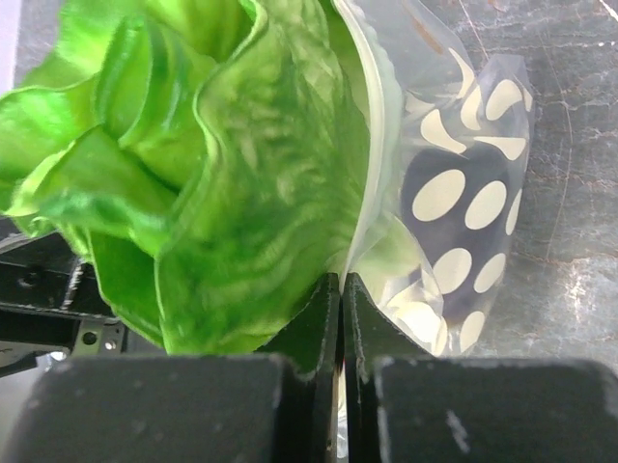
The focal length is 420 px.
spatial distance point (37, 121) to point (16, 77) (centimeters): 64.5
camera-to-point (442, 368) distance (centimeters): 3.3
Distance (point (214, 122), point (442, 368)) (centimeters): 8.5
